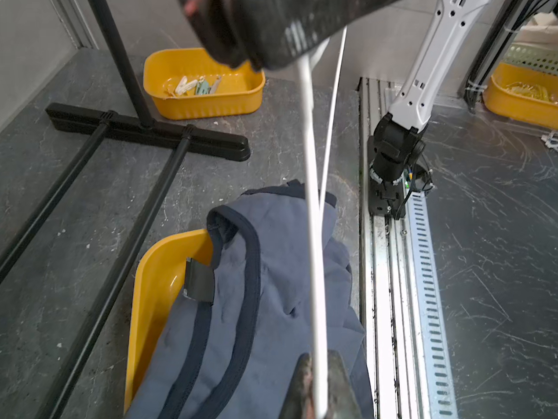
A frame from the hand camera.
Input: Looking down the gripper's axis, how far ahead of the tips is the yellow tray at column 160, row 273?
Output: I'd say 27.6 cm.
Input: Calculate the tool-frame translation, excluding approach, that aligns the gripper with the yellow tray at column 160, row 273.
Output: Go 22.9 cm to the left and 18.5 cm down.
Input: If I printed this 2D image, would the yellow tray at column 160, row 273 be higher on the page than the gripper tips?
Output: Yes.
